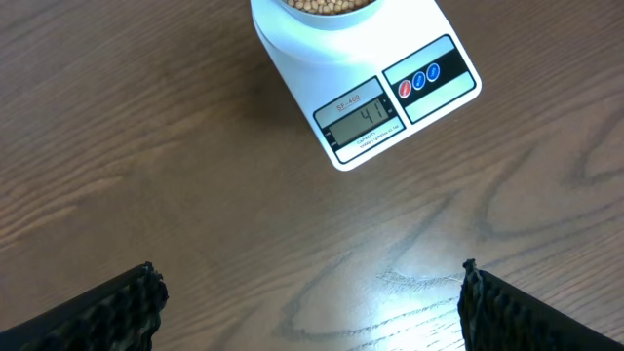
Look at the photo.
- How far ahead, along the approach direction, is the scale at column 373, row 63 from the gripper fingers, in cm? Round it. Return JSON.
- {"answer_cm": 23}
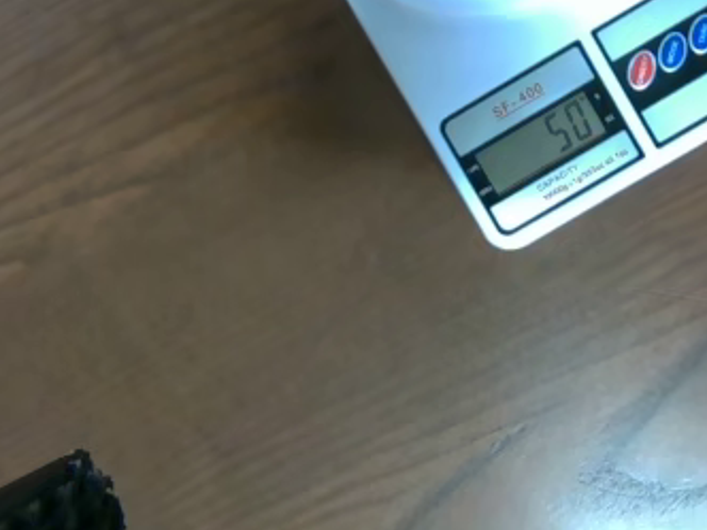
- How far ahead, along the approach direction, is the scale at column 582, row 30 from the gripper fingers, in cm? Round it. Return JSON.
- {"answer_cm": 22}
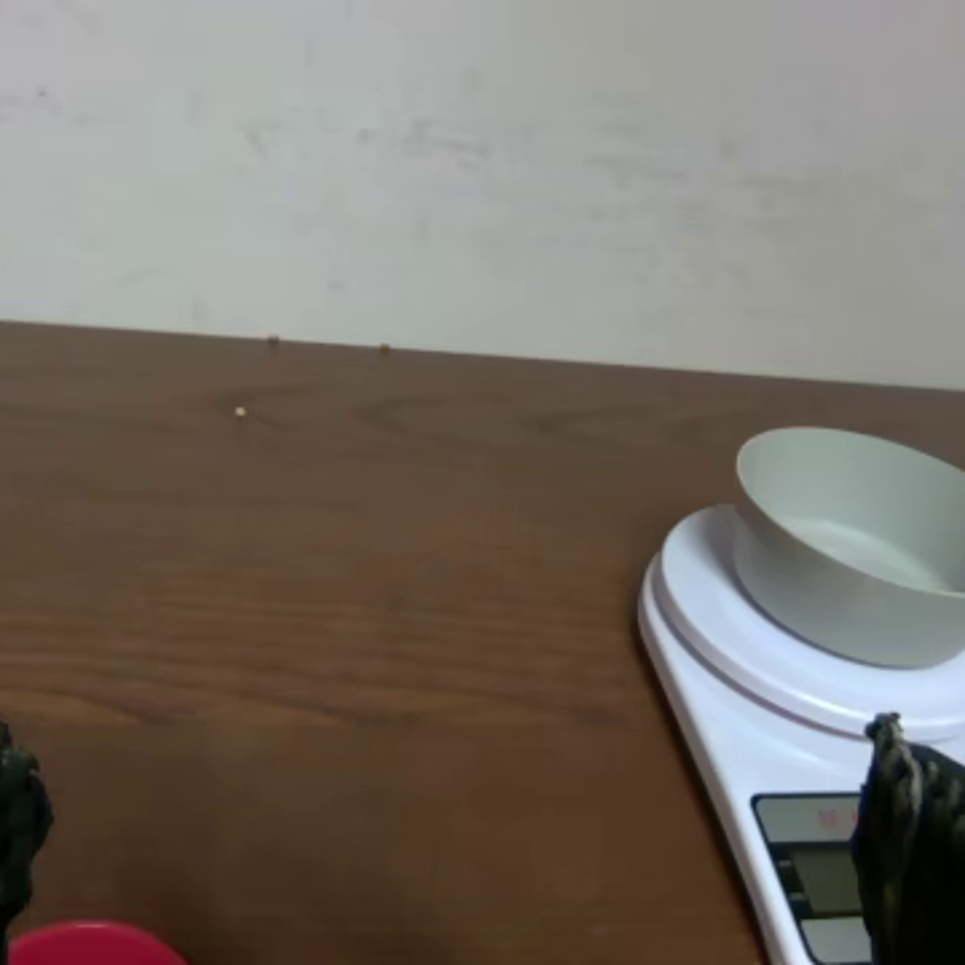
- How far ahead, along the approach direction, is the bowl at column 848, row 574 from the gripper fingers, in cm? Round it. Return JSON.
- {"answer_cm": 19}
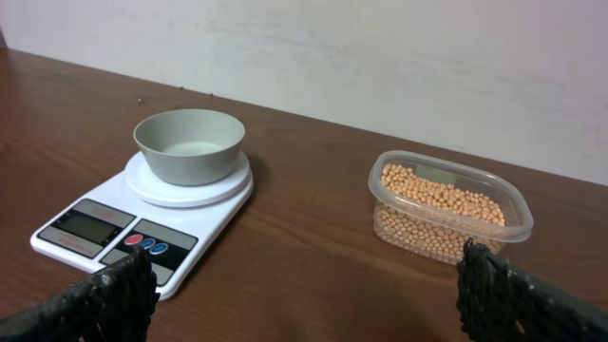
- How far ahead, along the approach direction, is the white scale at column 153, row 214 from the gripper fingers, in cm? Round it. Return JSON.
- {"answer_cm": 19}
